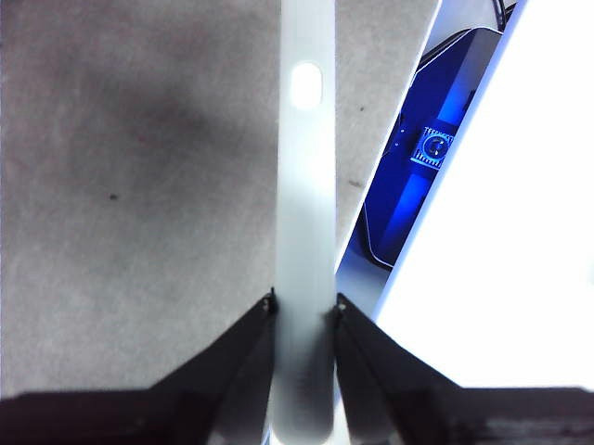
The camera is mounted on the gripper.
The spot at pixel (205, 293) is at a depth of 0.284 meters.
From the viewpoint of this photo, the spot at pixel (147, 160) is 0.275 meters away.
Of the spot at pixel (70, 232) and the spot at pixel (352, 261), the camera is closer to the spot at pixel (70, 232).
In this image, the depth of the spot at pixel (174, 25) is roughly 0.263 meters.
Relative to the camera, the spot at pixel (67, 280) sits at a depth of 0.289 meters.
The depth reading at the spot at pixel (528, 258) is 0.271 meters.
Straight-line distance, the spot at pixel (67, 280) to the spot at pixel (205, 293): 0.095 meters.
